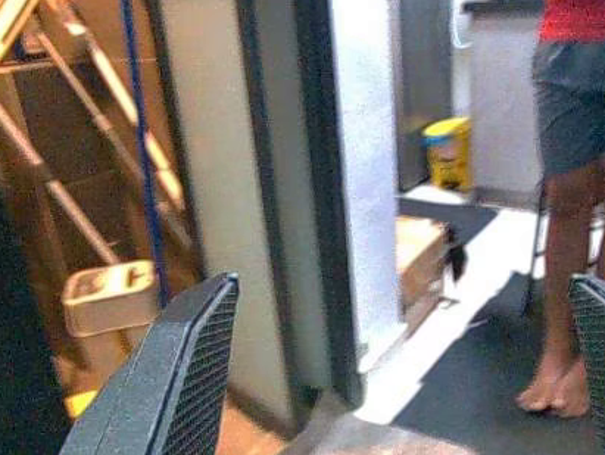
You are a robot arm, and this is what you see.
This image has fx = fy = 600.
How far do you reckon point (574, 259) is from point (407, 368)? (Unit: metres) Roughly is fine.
approx. 0.5 m

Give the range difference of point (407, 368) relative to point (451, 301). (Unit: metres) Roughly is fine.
approx. -0.3 m

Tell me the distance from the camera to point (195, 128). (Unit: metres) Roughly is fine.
approx. 1.1 m

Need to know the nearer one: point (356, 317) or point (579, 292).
point (579, 292)

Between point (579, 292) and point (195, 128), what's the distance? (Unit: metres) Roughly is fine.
approx. 1.1 m

